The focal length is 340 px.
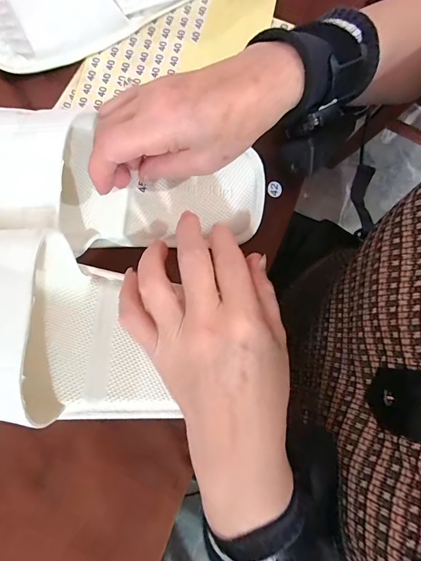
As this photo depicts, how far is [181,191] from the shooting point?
262 mm

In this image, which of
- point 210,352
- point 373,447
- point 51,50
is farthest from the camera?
point 51,50

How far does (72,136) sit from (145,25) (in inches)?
5.35

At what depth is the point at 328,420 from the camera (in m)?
0.265

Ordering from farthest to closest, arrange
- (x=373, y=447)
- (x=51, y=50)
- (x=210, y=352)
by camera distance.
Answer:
(x=51, y=50), (x=373, y=447), (x=210, y=352)

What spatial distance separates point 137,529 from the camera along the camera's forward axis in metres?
0.252

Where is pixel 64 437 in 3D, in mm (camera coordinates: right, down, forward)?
(-108, 114, 252)

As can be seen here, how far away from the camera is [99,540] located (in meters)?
0.249

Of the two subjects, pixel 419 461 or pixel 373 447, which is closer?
pixel 419 461

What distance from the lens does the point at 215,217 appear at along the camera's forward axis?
0.869 ft

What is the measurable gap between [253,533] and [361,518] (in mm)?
66

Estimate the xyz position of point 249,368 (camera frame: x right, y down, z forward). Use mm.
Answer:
(20, 46, 190)

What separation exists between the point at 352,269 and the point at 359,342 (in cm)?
6.1

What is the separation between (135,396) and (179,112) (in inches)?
7.19

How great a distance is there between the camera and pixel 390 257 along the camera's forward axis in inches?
9.71

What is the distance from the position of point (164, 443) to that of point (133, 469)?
2.8 centimetres

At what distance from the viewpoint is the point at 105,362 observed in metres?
0.232

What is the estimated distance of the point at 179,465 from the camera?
0.259 metres

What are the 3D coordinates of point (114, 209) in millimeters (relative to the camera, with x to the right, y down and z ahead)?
(-77, -57, 262)

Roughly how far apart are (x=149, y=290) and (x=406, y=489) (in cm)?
17.7

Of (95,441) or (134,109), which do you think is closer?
(134,109)

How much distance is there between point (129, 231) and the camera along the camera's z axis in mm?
264

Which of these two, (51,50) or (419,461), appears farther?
(51,50)
